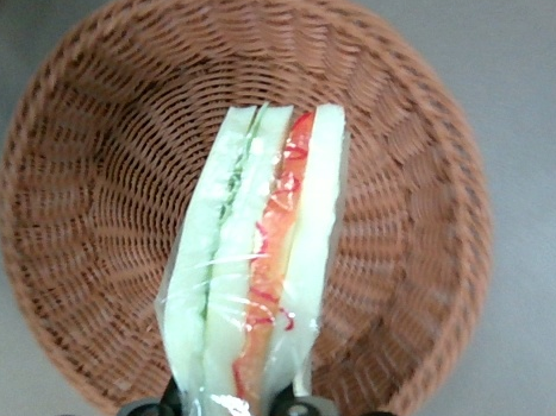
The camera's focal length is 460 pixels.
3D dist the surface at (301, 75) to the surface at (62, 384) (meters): 0.308
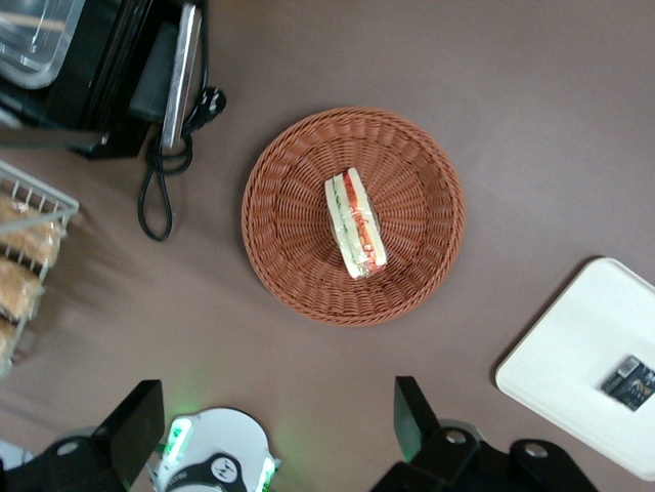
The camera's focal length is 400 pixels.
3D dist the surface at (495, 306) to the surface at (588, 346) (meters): 0.171
